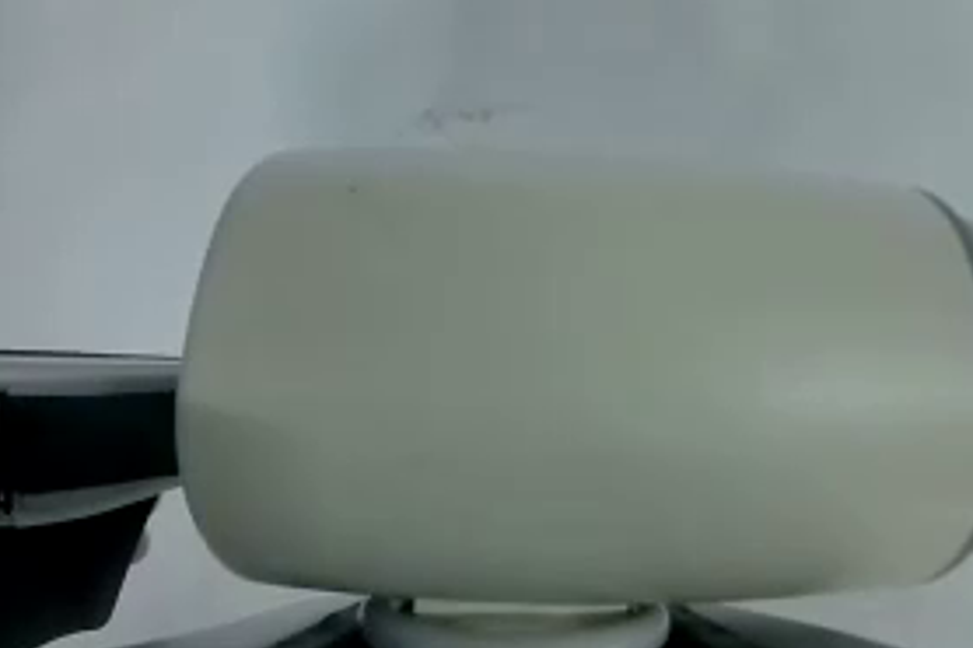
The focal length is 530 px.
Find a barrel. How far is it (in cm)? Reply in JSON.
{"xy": [593, 369], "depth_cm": 6.0}
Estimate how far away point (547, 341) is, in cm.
6.0
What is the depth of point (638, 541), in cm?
6.2
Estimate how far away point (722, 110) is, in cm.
30.8
